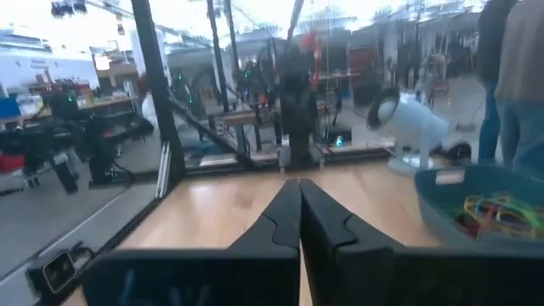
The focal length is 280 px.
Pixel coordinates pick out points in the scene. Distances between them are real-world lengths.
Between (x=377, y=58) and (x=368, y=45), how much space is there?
16.9cm

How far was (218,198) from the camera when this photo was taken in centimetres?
64.5

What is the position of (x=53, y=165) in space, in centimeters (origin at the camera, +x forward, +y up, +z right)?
(64.1, -3.0, -51.3)

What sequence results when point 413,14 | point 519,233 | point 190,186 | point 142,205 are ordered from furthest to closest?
point 413,14 → point 190,186 → point 142,205 → point 519,233

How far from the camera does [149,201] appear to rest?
0.69m

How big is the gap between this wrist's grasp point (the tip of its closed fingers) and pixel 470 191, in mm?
469

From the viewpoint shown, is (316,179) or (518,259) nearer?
(518,259)

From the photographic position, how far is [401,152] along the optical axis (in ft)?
2.29

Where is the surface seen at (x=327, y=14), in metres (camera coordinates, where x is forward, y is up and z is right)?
(2.719, 1.362, 0.555)

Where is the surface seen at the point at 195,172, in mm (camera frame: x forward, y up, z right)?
(802, -60, -223)

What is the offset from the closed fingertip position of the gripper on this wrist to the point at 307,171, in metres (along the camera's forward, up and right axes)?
(0.633, -0.032, 0.085)

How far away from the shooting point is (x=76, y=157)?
655 millimetres

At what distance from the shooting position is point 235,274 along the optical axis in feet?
0.11

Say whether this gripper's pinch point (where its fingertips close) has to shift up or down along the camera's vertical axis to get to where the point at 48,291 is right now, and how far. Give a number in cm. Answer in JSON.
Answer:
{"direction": "down", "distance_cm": 16.9}

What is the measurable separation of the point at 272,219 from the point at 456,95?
3714mm

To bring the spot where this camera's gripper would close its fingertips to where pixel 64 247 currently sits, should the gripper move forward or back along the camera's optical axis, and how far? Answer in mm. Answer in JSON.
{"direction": "forward", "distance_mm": 289}

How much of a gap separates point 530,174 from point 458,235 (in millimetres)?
161

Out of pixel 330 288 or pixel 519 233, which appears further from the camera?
pixel 519 233

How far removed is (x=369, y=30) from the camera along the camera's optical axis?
2.82 m

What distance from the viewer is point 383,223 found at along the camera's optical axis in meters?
0.46

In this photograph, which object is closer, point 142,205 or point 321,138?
point 142,205

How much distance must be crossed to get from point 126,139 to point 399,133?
0.69m

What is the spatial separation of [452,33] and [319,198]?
3.72 metres

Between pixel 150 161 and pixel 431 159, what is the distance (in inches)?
30.57

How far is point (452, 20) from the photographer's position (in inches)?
115.87

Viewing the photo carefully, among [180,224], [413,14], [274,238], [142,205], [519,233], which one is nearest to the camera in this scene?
[274,238]

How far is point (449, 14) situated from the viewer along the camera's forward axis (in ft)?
9.60
